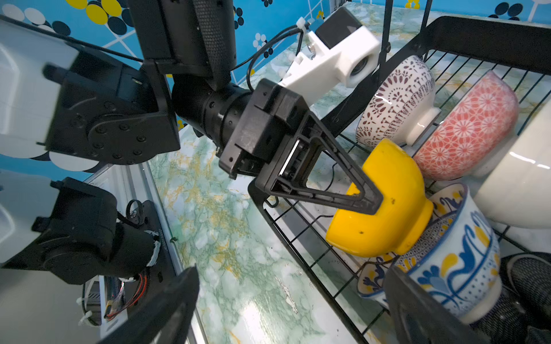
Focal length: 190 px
Q1. Suppose the blue-yellow bowl seen at (456, 261) gets bumped leftward in the photo. Does that move it toward the centre?
(a) yes
(b) no
A1. a

Q2. Which border of the image, left or right, is farther from the yellow bowl seen at (384, 208)?
(a) right
(b) left
A2. b

